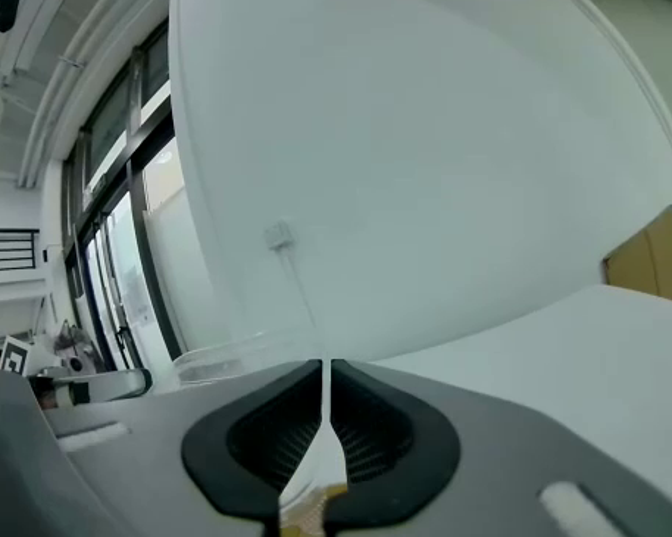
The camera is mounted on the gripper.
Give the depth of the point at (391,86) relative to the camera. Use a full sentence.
The distance between the lens and the point at (391,86) is 63.4 cm.
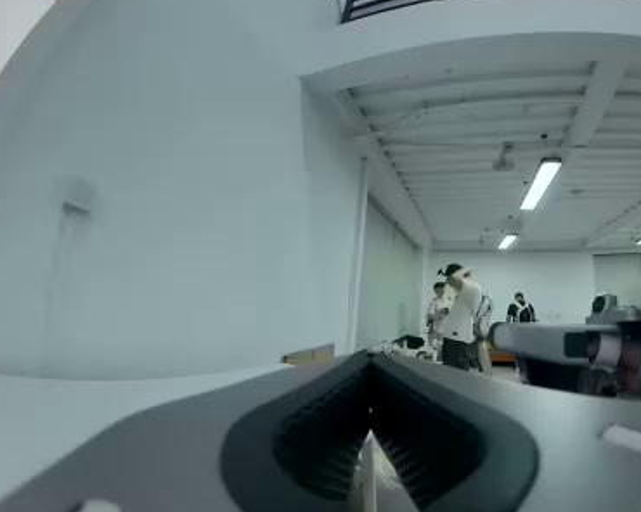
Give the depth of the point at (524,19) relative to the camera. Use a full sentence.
The distance between the lens and the point at (524,19) is 78.1 cm.
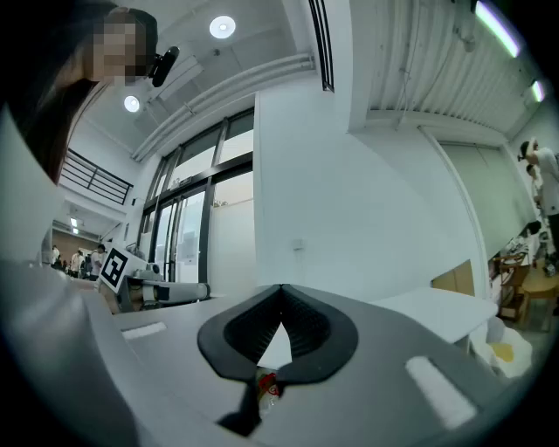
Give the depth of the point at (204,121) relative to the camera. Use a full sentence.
The distance between the lens and the point at (204,121) is 271.3 cm.
